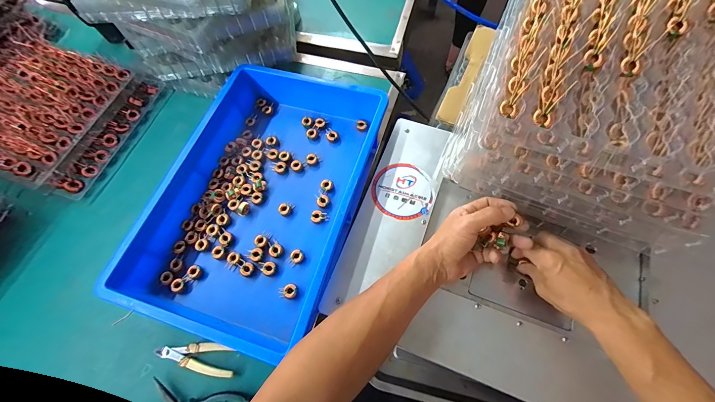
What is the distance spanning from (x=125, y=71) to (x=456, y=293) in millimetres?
718

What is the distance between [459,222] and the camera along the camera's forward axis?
0.377 metres

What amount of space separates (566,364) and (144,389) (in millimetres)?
565

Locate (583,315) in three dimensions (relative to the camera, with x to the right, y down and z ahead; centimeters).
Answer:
(25.3, 12.9, 33.9)

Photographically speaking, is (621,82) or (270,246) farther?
(270,246)

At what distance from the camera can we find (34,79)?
1.940ft

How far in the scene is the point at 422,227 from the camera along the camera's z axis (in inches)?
17.87

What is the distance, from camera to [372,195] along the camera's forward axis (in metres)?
0.479

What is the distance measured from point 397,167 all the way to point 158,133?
0.491 m

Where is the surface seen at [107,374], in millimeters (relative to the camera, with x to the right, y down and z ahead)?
(-348, 242, 422)

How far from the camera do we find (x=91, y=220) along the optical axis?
0.528m

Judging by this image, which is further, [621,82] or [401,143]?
[401,143]

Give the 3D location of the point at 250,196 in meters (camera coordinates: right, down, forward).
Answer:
(-0.183, -0.008, 0.519)

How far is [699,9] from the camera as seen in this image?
0.349m

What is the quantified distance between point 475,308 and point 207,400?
373 millimetres

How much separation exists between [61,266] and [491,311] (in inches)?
26.68

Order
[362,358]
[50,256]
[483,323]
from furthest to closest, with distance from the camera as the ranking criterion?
[50,256] → [483,323] → [362,358]

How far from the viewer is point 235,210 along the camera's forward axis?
0.506 m

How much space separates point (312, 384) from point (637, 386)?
31.7cm

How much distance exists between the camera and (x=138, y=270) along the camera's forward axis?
0.445 m

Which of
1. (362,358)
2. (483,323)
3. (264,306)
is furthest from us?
(264,306)

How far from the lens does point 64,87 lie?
1.898ft

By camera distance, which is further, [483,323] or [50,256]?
[50,256]
